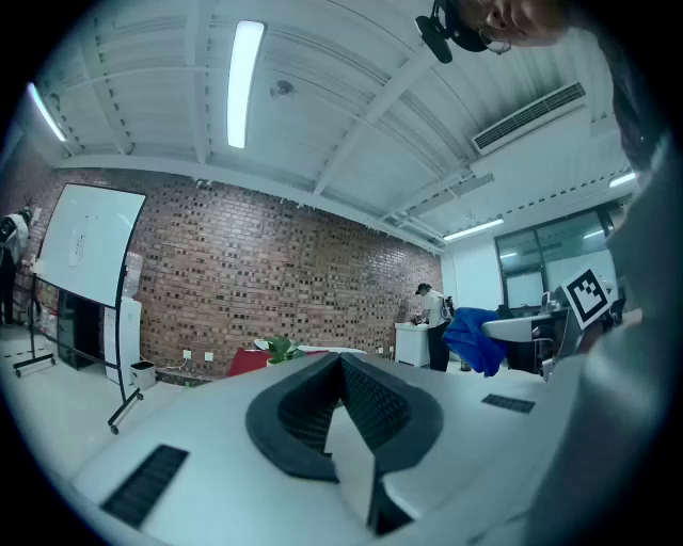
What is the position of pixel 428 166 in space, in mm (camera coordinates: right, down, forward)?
(1214, -1459, 1900)

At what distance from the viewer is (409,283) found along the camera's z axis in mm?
3403

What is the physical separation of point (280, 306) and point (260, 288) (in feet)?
1.13

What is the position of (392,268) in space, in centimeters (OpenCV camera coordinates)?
(101.5, -4.2, 321.0)

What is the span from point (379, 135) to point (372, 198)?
1343 millimetres

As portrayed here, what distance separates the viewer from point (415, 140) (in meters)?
1.71

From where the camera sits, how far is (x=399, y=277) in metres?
3.27

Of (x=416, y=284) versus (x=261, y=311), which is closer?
(x=261, y=311)

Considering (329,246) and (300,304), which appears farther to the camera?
(329,246)

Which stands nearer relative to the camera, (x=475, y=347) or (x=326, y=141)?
(x=475, y=347)

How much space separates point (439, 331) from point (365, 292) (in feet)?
4.54

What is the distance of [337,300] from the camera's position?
8.087 feet

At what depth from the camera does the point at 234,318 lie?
1720mm

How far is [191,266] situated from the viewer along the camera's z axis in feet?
5.13

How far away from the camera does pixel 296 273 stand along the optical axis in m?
2.22

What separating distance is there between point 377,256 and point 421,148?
1941 millimetres

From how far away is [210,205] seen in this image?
1.78 m

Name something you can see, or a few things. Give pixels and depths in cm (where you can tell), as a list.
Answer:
- plant (281, 350)
- cloth (476, 337): 19.2 cm
